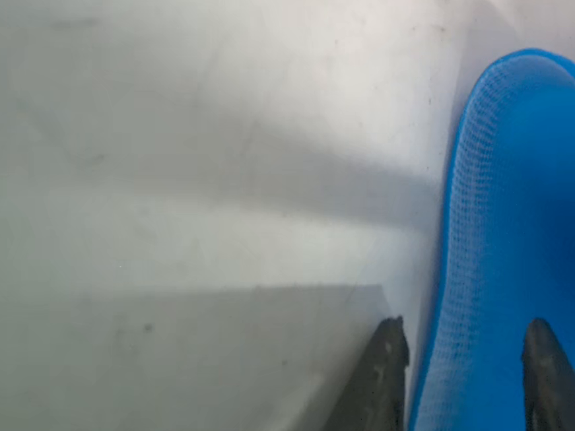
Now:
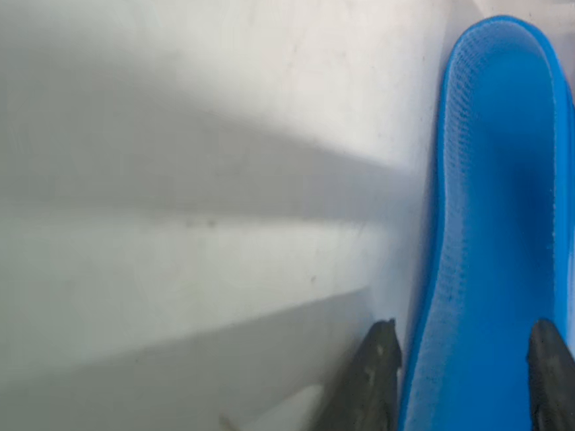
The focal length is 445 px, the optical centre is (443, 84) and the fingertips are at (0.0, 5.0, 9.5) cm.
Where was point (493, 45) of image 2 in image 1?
[520, 80]
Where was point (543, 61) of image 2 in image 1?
out of view
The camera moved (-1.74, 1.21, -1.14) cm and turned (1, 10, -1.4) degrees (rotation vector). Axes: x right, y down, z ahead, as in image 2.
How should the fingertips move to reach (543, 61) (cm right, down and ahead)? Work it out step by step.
Same point in image 1: out of view, so can't triangulate
Depth ≈ 12.3 cm
Right of the camera = (x - centre x) · depth / focal length = (543 - 443) · 12.3 / 445 = 2.8 cm
Down from the camera = (y - centre y) · depth / focal length = (61 - 84) · 12.3 / 445 = -0.6 cm
Offset = (right, down, depth) - fingertips = (2.8, -0.6, 12.3) - (0.0, 5.0, 9.5) = (2.8, -5.6, 2.8) cm
Would closing now pinch that exact spot? no
